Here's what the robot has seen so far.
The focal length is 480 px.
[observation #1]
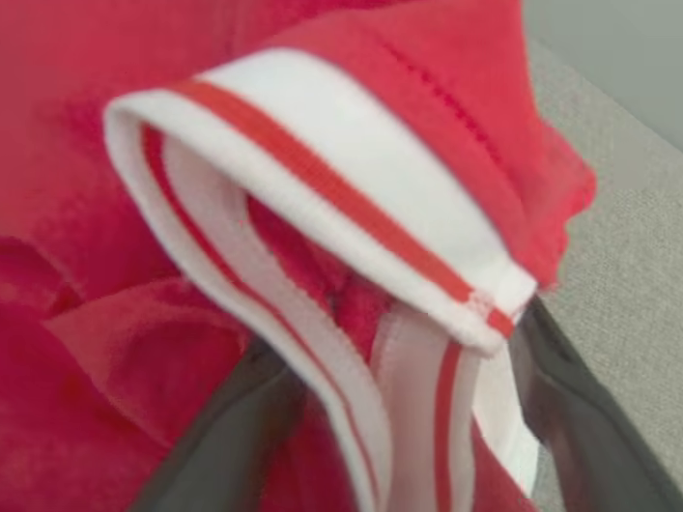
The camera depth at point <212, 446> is 70 mm.
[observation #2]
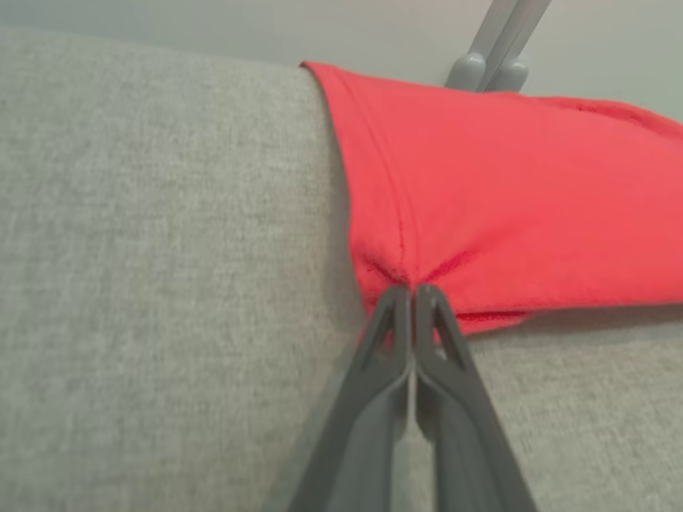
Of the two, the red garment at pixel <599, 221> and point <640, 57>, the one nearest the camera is the red garment at pixel <599, 221>.
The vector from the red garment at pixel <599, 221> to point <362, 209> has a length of 73 mm.
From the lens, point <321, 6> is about 453 mm away.
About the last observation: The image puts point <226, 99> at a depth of 166 mm.
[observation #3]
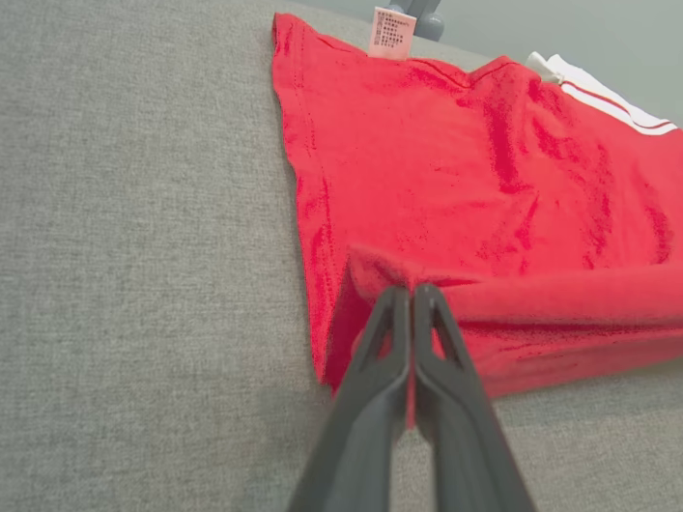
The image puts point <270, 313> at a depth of 190 mm.
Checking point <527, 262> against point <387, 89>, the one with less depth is point <527, 262>.
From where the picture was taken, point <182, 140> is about 224 mm away.
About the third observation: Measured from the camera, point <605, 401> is 218 mm away.
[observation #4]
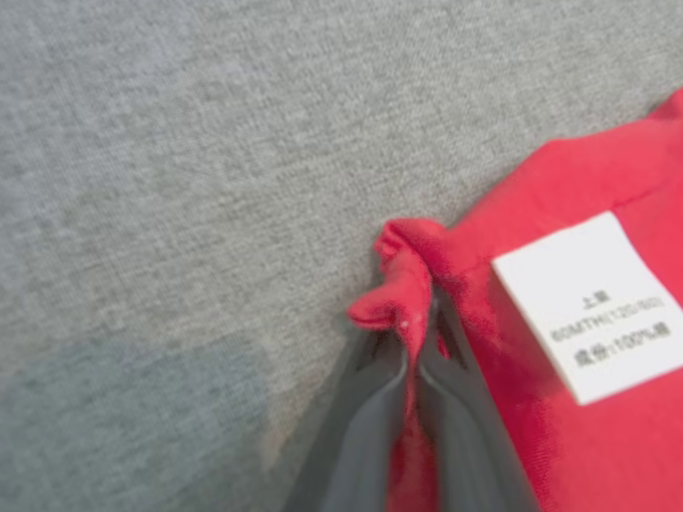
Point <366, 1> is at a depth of 108 mm.
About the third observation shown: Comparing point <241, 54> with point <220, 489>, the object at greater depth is point <241, 54>.
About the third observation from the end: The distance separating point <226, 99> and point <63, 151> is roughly 54 mm.
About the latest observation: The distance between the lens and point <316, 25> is 103 mm.
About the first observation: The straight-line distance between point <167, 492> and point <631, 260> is 226 mm.
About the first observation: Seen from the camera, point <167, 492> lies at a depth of 63 mm.
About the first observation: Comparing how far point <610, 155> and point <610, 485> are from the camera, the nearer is point <610, 485>.
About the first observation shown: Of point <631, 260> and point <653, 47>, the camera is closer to point <631, 260>.
